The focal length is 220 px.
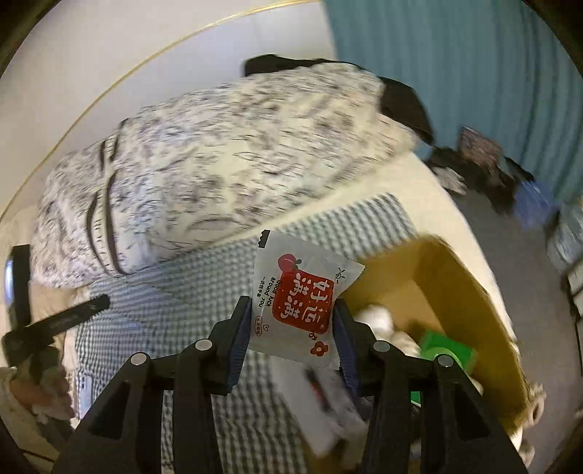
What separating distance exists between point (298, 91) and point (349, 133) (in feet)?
0.63

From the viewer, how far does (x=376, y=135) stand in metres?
0.51

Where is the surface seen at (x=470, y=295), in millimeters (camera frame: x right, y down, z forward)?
(201, 56, 189)

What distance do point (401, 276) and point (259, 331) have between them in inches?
10.28

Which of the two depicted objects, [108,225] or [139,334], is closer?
[139,334]

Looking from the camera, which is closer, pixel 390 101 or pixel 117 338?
pixel 117 338

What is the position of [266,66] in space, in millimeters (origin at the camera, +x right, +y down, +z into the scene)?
(-101, -725, 700)

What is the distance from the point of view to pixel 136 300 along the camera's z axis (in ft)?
1.66

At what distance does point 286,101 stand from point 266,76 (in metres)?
0.20

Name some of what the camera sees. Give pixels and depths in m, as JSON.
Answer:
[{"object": "red label", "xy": [297, 302], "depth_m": 0.113}, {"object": "open cardboard box", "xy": [470, 288], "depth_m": 0.187}]

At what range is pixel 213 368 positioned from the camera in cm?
6.6

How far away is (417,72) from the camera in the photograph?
833 mm

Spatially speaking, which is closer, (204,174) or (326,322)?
(326,322)

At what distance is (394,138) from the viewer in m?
0.52

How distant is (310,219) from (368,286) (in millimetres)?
237

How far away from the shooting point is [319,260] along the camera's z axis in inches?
4.92

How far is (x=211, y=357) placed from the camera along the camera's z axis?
0.07m

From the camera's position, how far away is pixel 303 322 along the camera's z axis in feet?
0.37
